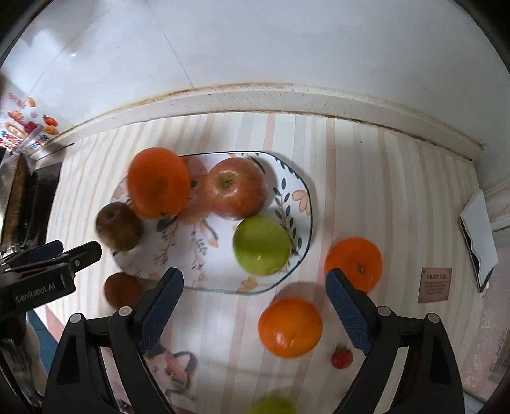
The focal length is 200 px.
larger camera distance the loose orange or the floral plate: the floral plate
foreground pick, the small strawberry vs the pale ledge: the small strawberry
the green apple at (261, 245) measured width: 0.06 metres
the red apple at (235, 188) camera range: 0.17 metres
